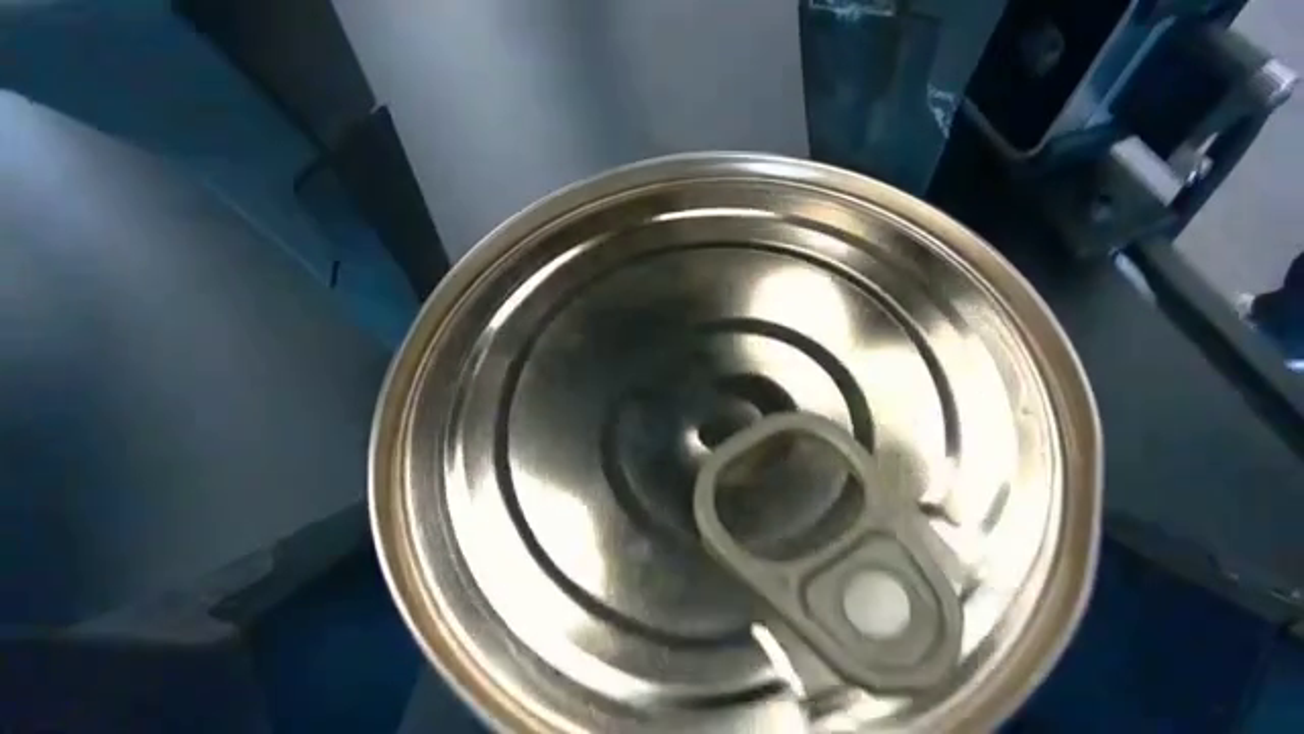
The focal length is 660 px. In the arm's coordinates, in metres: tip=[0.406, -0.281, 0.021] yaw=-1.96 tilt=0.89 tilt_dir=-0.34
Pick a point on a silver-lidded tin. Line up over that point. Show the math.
Silver-lidded tin: pixel (726, 298)
Where the gripper would land: (718, 488)
Error right in the image: about 0.002 m
Error up in the image: about 0.014 m
Image right, in the arm's axes = (cos(yaw), sin(yaw)) = (cos(-1.96), sin(-1.96)) = (-0.379, -0.925)
Image up, in the arm's axes = (-sin(yaw), cos(yaw)) = (0.925, -0.379)
Move = error right * image right + error up * image up = 0.002 * (-0.379, -0.925) + 0.014 * (0.925, -0.379) = (0.012, -0.007) m
New position = tip + move = (0.406, -0.281) + (0.012, -0.007) = (0.418, -0.288) m
Length of the move = sqrt(0.012^2 + (-0.007)^2) = 0.014 m
Lined up before moving (within 0.02 m)? 0.014 < 0.02, so yes
